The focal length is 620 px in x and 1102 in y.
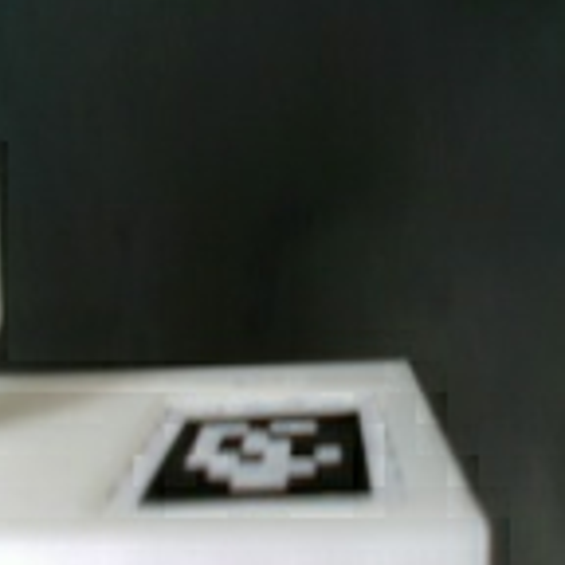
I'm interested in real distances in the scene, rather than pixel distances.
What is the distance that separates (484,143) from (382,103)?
0.065 feet

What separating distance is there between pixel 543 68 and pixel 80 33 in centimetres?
8.5

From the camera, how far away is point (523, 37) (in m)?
0.111

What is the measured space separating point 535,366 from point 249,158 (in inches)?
2.42

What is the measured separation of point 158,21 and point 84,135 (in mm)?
19

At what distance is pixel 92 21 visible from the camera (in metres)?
0.117

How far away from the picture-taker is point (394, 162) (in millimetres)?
117

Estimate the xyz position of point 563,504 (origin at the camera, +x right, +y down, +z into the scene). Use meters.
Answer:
(0.059, 0.026, 0.126)

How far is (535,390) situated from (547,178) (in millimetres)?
25

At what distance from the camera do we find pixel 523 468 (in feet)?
0.410

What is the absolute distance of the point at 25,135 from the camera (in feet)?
0.396

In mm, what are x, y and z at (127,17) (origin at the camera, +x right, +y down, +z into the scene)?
(-28, -27, 116)

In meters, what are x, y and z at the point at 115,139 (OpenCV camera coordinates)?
(-0.031, -0.015, 0.120)

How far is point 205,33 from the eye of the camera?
0.115 m

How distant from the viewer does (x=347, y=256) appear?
4.74 inches

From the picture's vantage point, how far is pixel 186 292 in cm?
12.4

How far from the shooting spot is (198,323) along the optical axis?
0.125m
